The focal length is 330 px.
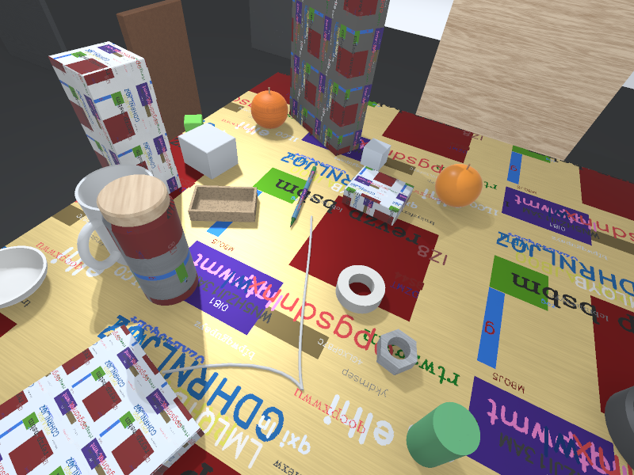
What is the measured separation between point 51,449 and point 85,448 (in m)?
0.026

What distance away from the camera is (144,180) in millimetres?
300

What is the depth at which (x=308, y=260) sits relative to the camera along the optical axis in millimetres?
438

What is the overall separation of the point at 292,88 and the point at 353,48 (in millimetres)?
198

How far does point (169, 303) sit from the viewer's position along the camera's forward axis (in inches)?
14.64

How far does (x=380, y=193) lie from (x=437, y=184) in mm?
100

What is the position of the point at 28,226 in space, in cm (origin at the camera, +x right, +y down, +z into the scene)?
(-141.5, -5.6, 161.1)

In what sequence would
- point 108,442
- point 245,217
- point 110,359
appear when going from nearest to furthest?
point 108,442 < point 110,359 < point 245,217

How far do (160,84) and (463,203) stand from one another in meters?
1.514

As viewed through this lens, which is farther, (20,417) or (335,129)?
(335,129)

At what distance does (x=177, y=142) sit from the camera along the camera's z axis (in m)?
0.590

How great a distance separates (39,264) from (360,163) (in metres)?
0.489

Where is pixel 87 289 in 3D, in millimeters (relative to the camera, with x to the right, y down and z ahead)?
(-269, 61, 385)

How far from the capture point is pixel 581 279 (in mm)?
463

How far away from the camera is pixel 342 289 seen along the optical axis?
0.394 m

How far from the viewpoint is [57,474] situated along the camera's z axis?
0.840 feet

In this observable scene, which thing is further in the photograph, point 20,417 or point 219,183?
point 219,183

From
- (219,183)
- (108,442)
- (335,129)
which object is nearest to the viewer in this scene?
(108,442)

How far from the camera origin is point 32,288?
0.356 meters

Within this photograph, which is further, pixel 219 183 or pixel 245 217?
pixel 219 183

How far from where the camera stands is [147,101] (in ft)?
1.317

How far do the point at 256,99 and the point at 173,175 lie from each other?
0.734ft

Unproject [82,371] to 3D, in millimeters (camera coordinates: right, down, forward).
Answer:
(-219, 126, 307)
